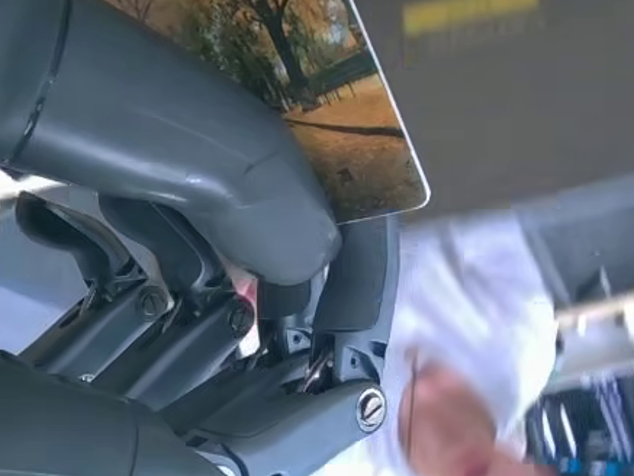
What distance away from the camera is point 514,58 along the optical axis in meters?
0.340

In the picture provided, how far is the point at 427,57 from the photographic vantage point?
1.135ft

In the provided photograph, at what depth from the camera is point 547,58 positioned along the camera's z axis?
0.339 metres

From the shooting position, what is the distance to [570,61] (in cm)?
33.6

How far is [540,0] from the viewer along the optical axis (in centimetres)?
35.2

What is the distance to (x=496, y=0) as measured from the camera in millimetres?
358
